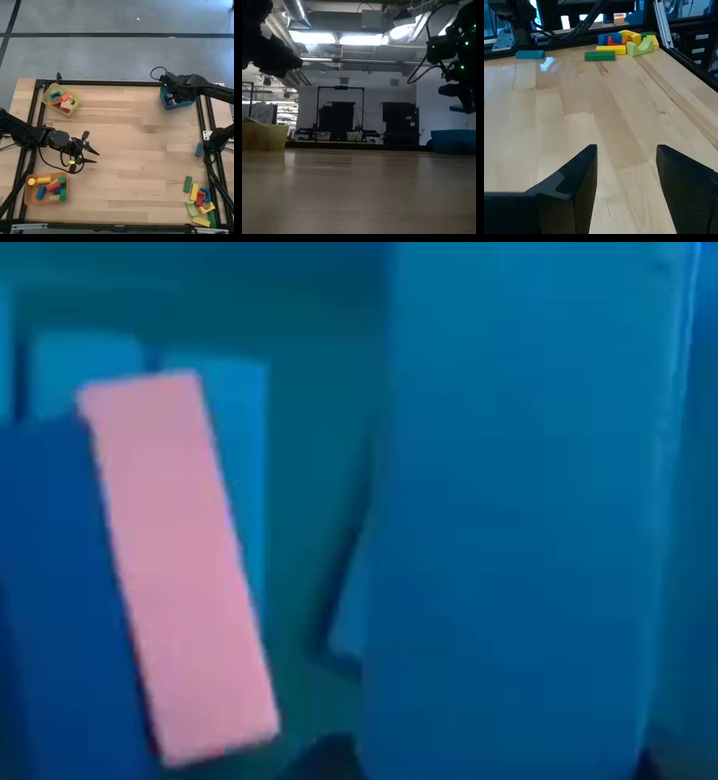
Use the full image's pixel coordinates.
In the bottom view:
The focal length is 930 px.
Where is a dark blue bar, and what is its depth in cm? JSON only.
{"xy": [30, 615], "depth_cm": 17.3}
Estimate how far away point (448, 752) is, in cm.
9.3
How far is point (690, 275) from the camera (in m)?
0.088
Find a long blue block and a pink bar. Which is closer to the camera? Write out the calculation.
Long blue block: pixel (528, 488), depth ≈ 9.0 cm
Pink bar: pixel (175, 568), depth ≈ 18.8 cm
Comparison: 9.0 < 18.8
Closer: long blue block
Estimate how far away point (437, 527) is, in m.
0.090
